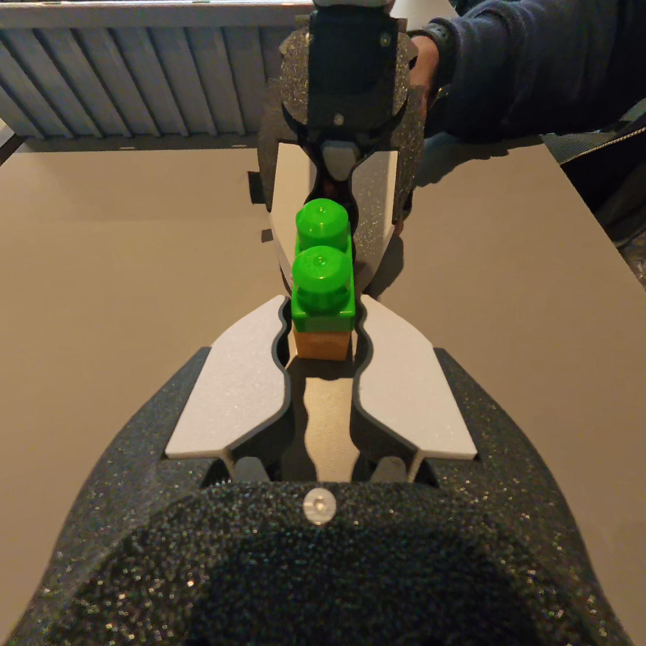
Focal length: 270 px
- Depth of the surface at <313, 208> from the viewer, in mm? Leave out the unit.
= 136
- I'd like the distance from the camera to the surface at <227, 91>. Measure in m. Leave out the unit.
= 0.274
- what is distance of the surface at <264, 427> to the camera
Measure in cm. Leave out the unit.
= 6.7
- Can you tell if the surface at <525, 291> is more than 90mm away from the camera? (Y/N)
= Y.
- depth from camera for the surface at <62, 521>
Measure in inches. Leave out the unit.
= 5.4
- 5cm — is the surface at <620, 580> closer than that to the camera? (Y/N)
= N.
